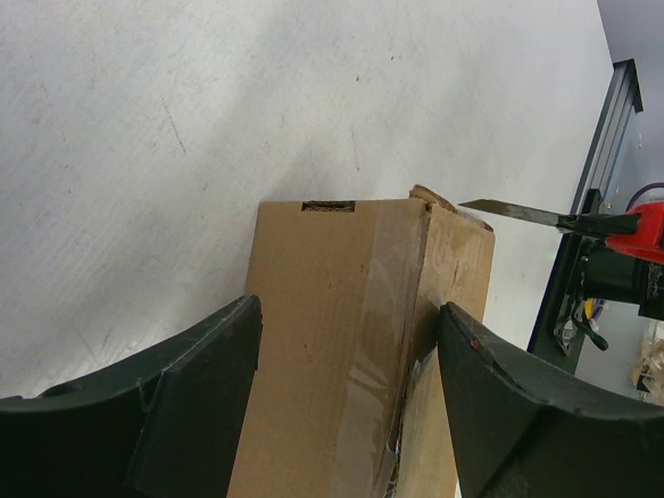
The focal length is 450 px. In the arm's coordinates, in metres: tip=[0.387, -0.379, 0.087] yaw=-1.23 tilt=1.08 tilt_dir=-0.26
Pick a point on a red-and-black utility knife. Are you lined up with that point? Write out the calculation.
Red-and-black utility knife: at (591, 222)
Going straight down, the gripper lands at: (346, 310)
Offset right in the image ≈ 0.040 m
Offset up in the image ≈ 0.029 m
Image right, in the arm's axes = (cos(yaw), sin(yaw)) = (cos(-1.23), sin(-1.23)) = (0.334, -0.942)
Image up, in the arm's axes = (-sin(yaw), cos(yaw)) = (0.942, 0.334)
Move = offset right × image right + offset up × image up = 0.040 × (0.334, -0.942) + 0.029 × (0.942, 0.334) = (0.041, -0.028) m
Target = tip + move = (0.387, -0.379) + (0.041, -0.028) = (0.428, -0.407) m
Distance to move = √(0.041² + (-0.028)²) = 0.050 m
Lined up (within 0.02 m)? 0.050 ≥ 0.02, so no
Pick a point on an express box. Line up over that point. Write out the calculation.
Express box: at (341, 367)
Going straight down, the gripper lands at: (346, 310)
Offset right in the image ≈ -0.005 m
Offset up in the image ≈ -0.018 m
Image right, in the arm's axes = (cos(yaw), sin(yaw)) = (cos(-1.23), sin(-1.23)) = (0.334, -0.942)
Image up, in the arm's axes = (-sin(yaw), cos(yaw)) = (0.942, 0.334)
Move = offset right × image right + offset up × image up = -0.005 × (0.334, -0.942) + (-0.018) × (0.942, 0.334) = (-0.019, -0.001) m
Target = tip + move = (0.387, -0.379) + (-0.019, -0.001) = (0.368, -0.380) m
Distance to move = √((-0.019)² + (-0.001)²) = 0.019 m
Lined up already (within 0.02 m)? 0.019 < 0.02, so yes
